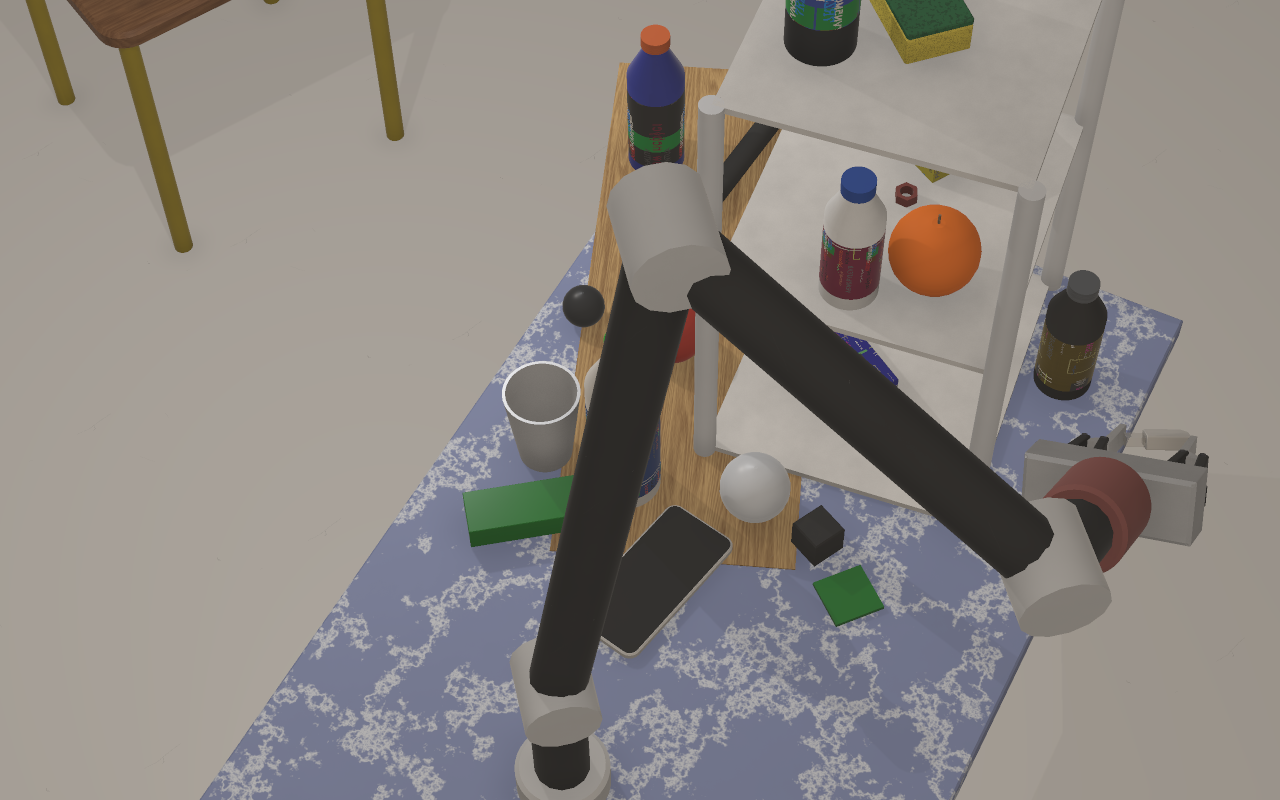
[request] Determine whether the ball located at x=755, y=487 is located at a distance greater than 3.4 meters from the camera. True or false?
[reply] False.
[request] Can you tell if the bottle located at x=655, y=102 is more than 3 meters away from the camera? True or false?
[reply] False.
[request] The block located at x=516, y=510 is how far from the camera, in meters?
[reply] Around 2.10 meters.
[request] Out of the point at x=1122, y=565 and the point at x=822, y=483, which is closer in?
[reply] the point at x=822, y=483
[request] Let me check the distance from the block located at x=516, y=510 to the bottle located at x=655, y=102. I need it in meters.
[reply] About 0.47 meters.
